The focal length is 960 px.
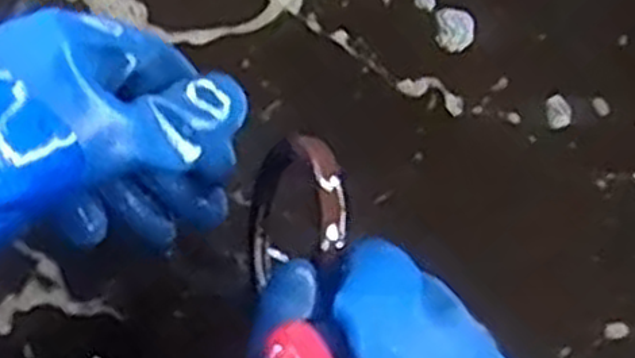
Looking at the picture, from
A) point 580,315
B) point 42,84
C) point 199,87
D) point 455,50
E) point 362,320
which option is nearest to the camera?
point 362,320

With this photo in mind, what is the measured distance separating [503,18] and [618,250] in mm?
149

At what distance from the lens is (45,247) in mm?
498

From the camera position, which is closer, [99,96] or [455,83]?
[99,96]

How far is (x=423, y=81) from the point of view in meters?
0.535

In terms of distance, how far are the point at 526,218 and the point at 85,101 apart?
251 mm

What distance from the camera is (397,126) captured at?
528 millimetres

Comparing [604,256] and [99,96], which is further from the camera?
[604,256]

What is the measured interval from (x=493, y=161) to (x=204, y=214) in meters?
0.168

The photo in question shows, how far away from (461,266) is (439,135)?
0.074 meters

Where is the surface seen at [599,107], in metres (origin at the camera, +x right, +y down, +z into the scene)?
(0.156, -0.040, 0.541)

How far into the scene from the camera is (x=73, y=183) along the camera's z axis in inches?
14.36

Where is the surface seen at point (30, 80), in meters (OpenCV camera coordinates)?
(-0.106, -0.036, 0.355)

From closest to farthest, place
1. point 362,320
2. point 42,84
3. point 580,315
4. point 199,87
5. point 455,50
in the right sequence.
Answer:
point 362,320, point 42,84, point 199,87, point 580,315, point 455,50

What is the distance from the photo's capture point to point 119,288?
49.0 centimetres

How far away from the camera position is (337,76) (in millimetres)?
535

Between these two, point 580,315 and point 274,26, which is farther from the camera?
point 274,26

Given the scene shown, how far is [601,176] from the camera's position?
52.2 centimetres

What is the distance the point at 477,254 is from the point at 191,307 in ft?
0.496

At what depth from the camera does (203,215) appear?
17.58 inches

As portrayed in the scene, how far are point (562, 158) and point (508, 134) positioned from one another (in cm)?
3.2

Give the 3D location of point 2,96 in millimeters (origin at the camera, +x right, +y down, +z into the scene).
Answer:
(-112, -29, 342)

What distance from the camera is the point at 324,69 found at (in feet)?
1.760
